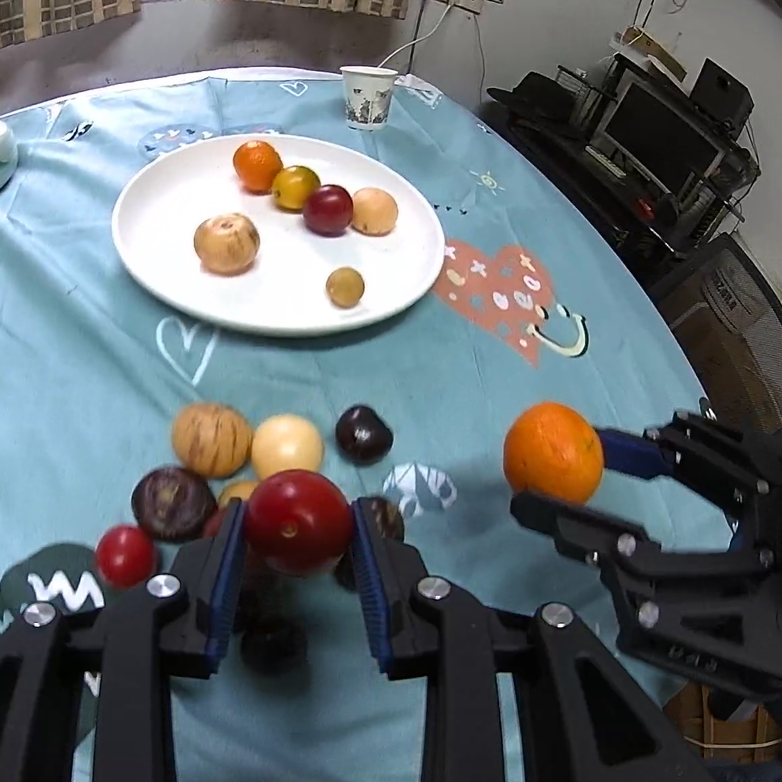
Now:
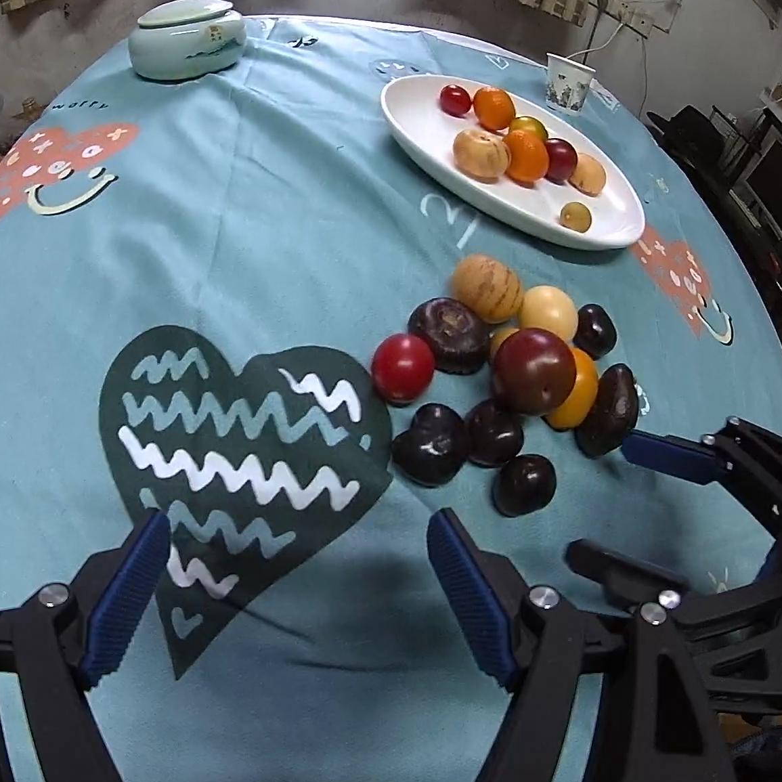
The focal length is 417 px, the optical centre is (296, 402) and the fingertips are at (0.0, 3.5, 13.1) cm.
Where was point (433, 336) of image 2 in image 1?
[150, 518]
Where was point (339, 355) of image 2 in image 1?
[77, 548]
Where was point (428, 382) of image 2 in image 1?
[150, 565]
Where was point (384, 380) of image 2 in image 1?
[108, 577]
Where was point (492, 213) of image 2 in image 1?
[229, 327]
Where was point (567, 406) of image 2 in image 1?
[310, 554]
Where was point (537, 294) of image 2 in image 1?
[271, 430]
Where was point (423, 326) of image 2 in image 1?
[140, 508]
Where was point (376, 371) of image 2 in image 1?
[100, 568]
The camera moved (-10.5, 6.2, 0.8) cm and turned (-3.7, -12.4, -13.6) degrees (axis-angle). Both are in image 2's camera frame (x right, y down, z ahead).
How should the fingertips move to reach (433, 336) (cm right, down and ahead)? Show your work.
In image 1: (150, 518)
Lens distortion: too large to triangulate
Estimated depth ≈ 19.2 cm
Right of the camera ≈ 6.6 cm
Down from the camera ≈ -3.2 cm
Offset = (right, down, depth) - fingertips = (6.6, -3.2, 19.2) - (0.0, 3.5, 13.1) = (6.6, -6.7, 6.1) cm
Between the fingers? no
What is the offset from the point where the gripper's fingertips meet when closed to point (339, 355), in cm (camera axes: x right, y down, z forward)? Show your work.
In image 1: (77, 548)
Lens distortion: too large to triangulate
Estimated depth ≈ 20.4 cm
Right of the camera = (x - centre x) × depth / focal length = (339 - 296) × 20.4 / 417 = 2.1 cm
Down from the camera = (y - centre y) × depth / focal length = (355 - 402) × 20.4 / 417 = -2.3 cm
Offset = (right, down, depth) - fingertips = (2.1, -2.3, 20.4) - (0.0, 3.5, 13.1) = (2.1, -5.8, 7.3) cm
Between the fingers? no
